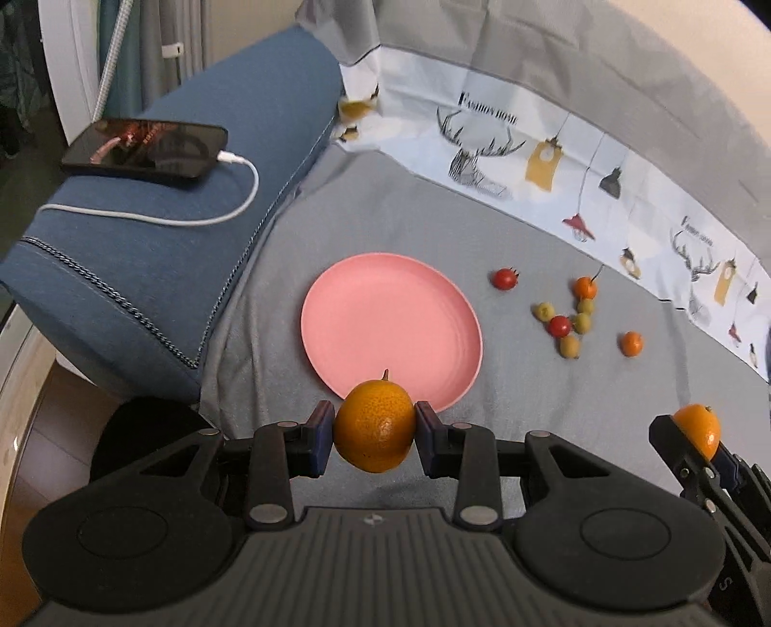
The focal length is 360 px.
Confirm or deny: the stemmed orange at (x=374, y=425) is wider than 2.3 in.
Answer: no
What depth would a depth sensor at the camera report for the pink plate at (x=391, y=333)?
Answer: 15.4 in
